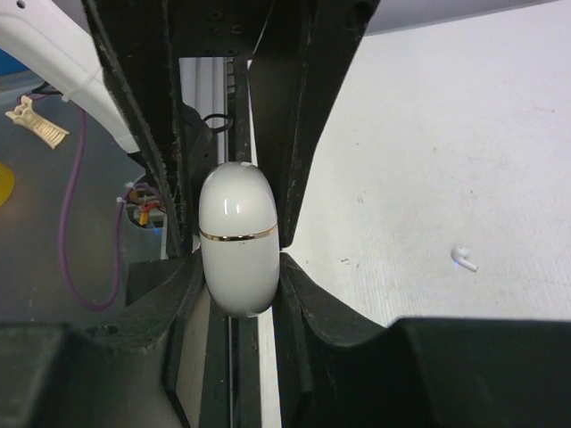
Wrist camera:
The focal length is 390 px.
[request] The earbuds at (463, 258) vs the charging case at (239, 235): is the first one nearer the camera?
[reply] no
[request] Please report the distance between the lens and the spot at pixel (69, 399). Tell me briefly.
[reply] Somewhere near 3.5 cm.
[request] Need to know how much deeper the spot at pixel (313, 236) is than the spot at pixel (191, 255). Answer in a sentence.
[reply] I'd say 36.0 cm.
